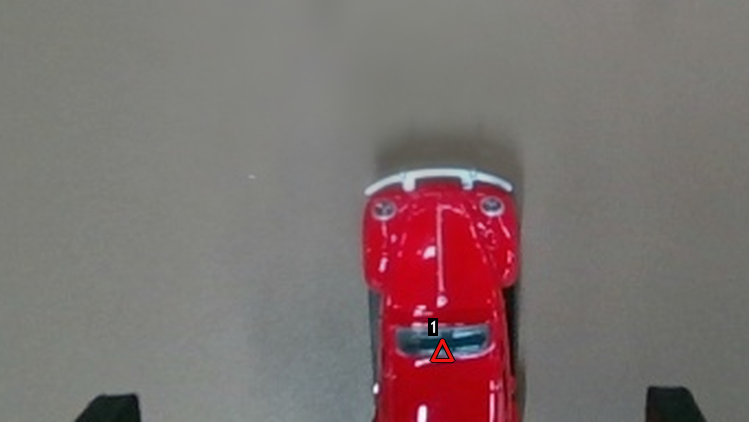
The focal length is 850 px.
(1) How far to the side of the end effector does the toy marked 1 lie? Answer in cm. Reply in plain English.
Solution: Estimate: 0.7 centimetres right.
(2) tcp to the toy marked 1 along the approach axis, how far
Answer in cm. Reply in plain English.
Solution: About 7.3 centimetres along the axis.
